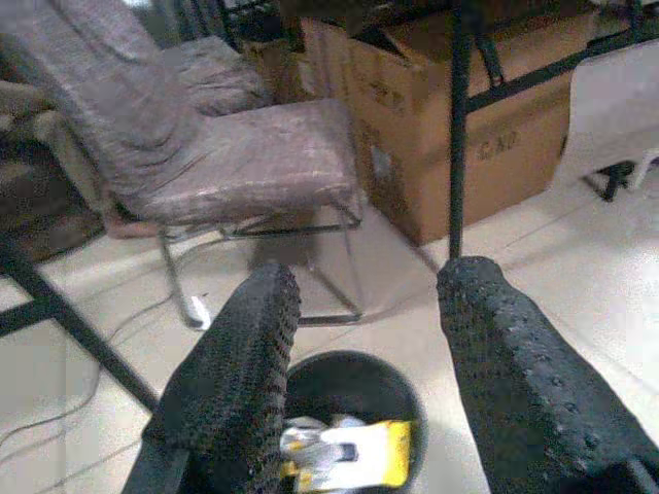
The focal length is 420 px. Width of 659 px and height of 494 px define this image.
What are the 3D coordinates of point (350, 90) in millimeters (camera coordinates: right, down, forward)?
(45, -438, 1166)

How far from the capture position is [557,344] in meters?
0.065

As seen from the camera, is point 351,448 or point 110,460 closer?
point 351,448

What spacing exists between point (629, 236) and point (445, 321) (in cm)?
120.9

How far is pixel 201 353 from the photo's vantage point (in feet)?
0.227

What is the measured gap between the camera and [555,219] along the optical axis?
1151 mm

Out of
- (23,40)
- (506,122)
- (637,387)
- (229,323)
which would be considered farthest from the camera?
(506,122)

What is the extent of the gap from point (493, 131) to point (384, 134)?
0.264 metres

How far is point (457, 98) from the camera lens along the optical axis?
0.757 metres

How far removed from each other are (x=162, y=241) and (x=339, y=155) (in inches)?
16.21

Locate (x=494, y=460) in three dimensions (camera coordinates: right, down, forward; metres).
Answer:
(0.028, 0.038, 0.075)

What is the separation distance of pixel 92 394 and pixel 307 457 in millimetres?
634

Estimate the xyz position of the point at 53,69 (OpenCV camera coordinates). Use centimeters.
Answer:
(-45.6, -28.9, 67.7)

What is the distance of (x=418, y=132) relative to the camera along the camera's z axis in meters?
0.932

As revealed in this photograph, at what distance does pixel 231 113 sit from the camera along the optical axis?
1.157 metres

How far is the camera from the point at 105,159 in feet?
2.469

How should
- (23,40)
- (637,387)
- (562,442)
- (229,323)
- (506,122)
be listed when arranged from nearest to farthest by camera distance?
1. (562,442)
2. (229,323)
3. (23,40)
4. (637,387)
5. (506,122)

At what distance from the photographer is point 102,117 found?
74.4cm

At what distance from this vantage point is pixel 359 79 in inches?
42.93

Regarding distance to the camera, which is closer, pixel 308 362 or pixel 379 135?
pixel 308 362

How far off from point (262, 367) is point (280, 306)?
1.8cm

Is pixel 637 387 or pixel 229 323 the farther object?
pixel 637 387

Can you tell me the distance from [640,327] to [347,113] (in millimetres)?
789
